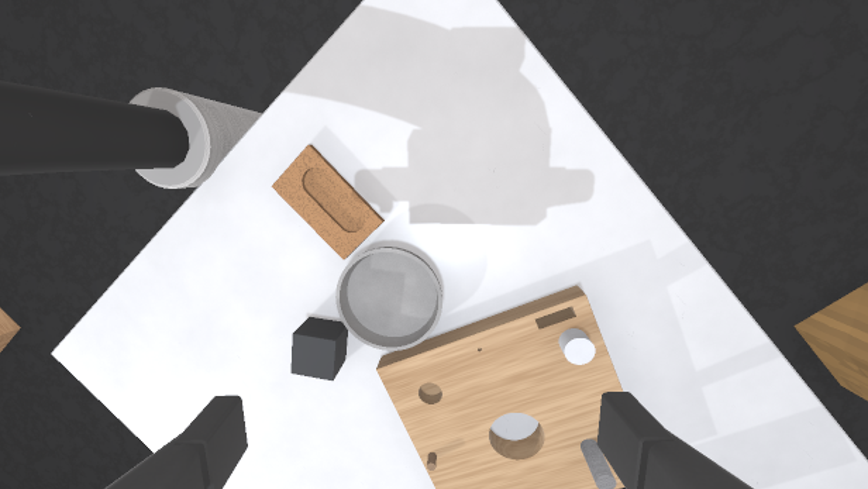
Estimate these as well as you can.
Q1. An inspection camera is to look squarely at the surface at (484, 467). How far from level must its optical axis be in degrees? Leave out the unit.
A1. 90

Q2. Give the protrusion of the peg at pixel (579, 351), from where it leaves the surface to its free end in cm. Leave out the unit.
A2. 2

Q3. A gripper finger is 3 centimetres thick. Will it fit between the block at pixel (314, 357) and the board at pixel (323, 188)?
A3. yes

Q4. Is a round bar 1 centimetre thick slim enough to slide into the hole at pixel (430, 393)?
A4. yes

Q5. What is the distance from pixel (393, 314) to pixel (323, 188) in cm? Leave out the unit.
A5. 14

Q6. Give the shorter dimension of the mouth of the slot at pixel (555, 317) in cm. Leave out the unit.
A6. 1

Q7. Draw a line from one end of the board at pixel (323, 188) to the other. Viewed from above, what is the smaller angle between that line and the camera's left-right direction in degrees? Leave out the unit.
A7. 47

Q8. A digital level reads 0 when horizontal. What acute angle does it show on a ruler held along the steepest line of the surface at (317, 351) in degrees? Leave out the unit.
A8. 0

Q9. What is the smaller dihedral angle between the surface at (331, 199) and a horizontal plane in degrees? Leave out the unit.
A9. 0

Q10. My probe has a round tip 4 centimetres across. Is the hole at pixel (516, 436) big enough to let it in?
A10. yes

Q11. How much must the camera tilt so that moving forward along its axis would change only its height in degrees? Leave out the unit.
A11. 12

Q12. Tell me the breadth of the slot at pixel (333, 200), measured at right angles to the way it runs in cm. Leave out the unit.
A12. 3

